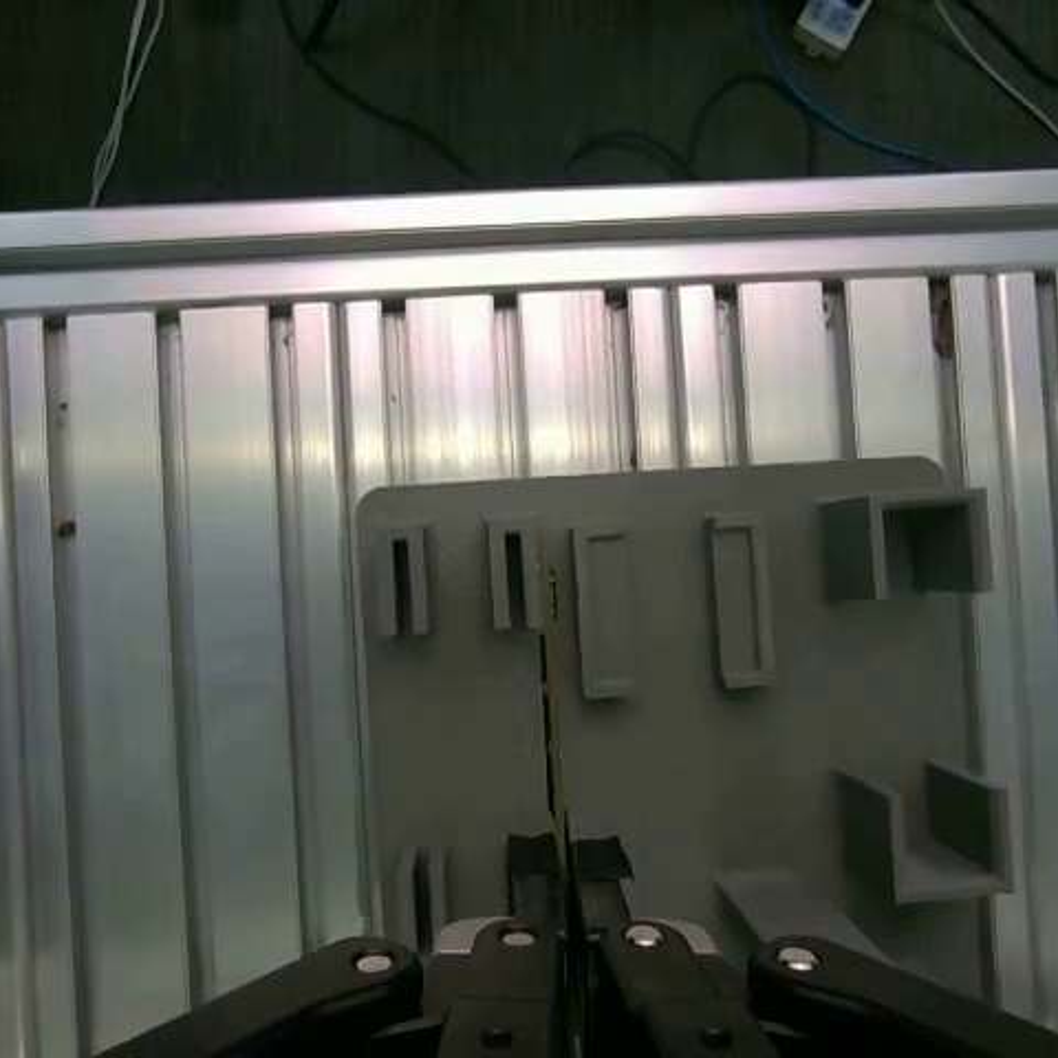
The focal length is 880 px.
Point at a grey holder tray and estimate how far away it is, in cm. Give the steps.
Pixel: (759, 629)
Endpoints: (370, 751), (967, 722)
Size in pixels = √((967 - 370)² + (751 - 722)²) = 598 px
Physical size ≈ 21.0 cm
Distance = focal length · physical size / size in pixels = 880 · 21.0 / 598 = 30.9 cm
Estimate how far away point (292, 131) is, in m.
1.156
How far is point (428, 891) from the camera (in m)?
0.286
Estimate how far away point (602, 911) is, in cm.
12.6
